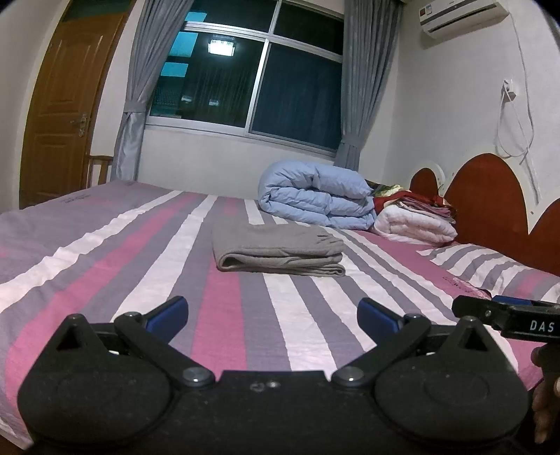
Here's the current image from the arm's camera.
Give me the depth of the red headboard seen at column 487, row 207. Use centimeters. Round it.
Approx. 100 cm

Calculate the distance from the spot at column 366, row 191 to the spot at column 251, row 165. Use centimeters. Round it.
Approx. 105 cm

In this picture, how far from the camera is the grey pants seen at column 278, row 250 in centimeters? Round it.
Approx. 50 cm

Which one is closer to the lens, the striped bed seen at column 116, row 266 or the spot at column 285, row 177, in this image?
The striped bed seen at column 116, row 266

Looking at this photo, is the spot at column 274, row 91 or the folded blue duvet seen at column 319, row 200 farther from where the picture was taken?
The spot at column 274, row 91

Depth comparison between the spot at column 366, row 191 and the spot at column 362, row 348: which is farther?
The spot at column 366, row 191

